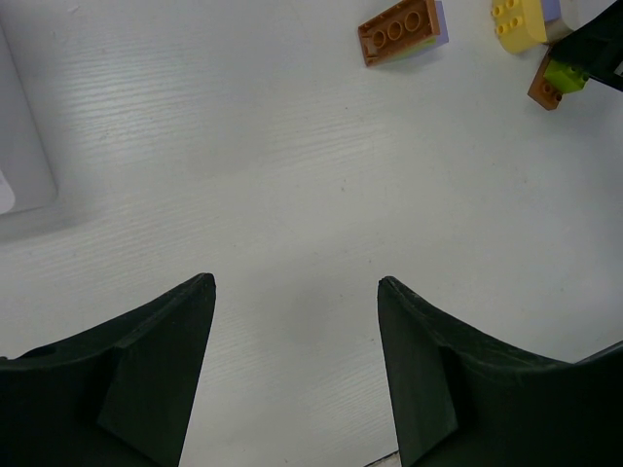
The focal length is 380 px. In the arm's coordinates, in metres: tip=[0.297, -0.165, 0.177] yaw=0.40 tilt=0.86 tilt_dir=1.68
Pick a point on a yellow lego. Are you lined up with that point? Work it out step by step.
Yellow lego: pixel (520, 23)
Where the gripper would land if lowered vertically: (236, 246)
Offset right in the picture ≈ 0.231 m
Offset up in the picture ≈ 0.186 m
Picture right, in the arm's axes = (cos(yaw), sin(yaw)) = (cos(0.40), sin(0.40)) = (0.921, 0.389)
Picture up, in the arm's axes = (-sin(yaw), cos(yaw)) = (-0.389, 0.921)
Move = offset right · picture right + offset up · picture up = 0.231 · (0.921, 0.389) + 0.186 · (-0.389, 0.921) = (0.140, 0.261) m
New position = tip + move = (0.297, -0.165) + (0.140, 0.261) = (0.437, 0.096) m
Length of the move = √(0.140² + 0.261²) = 0.296 m
Lined up (within 0.02 m)? 0.296 ≥ 0.02, so no
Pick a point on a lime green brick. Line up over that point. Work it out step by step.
Lime green brick: pixel (568, 78)
Where the gripper would land if lowered vertically: (236, 246)
Offset right in the picture ≈ 0.291 m
Offset up in the picture ≈ 0.149 m
Picture right, in the arm's axes = (cos(yaw), sin(yaw)) = (cos(0.40), sin(0.40)) = (0.921, 0.389)
Picture up, in the arm's axes = (-sin(yaw), cos(yaw)) = (-0.389, 0.921)
Move = offset right · picture right + offset up · picture up = 0.291 · (0.921, 0.389) + 0.149 · (-0.389, 0.921) = (0.210, 0.250) m
New position = tip + move = (0.297, -0.165) + (0.210, 0.250) = (0.507, 0.085) m
Length of the move = √(0.210² + 0.250²) = 0.326 m
Lined up before moving (within 0.02 m)? 0.326 ≥ 0.02, so no
